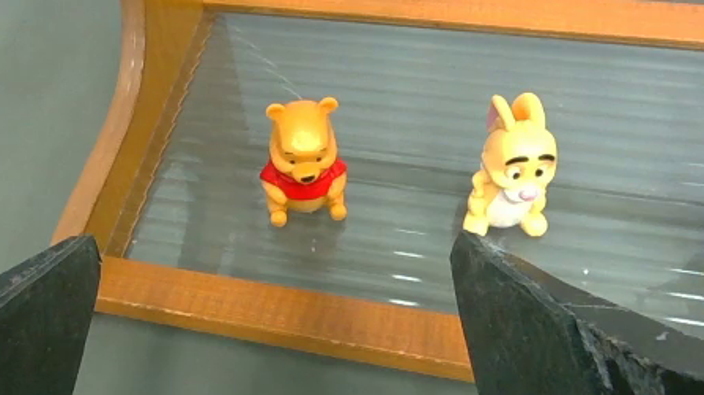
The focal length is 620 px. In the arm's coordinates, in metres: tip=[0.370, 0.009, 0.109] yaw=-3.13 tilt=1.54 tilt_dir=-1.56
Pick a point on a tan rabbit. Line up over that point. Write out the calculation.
Tan rabbit: at (514, 167)
Going straight down, the gripper lands at: (292, 381)
Error right in the picture ≈ 0.076 m
Error up in the picture ≈ 0.048 m
Picture right, in the arm's axes = (cos(yaw), sin(yaw)) = (cos(-3.13), sin(-3.13)) = (-1.000, -0.012)
Picture up, in the arm's axes = (-sin(yaw), cos(yaw)) = (0.012, -1.000)
Move = error right × picture right + error up × picture up = 0.076 × (-1.000, -0.012) + 0.048 × (0.012, -1.000) = (-0.075, -0.049) m
Target = tip + move = (0.370, 0.009) + (-0.075, -0.049) = (0.295, -0.040) m
Distance to move = √((-0.075)² + (-0.049)²) = 0.090 m
Lined up before moving (within 0.02 m)? 0.090 ≥ 0.02, so no
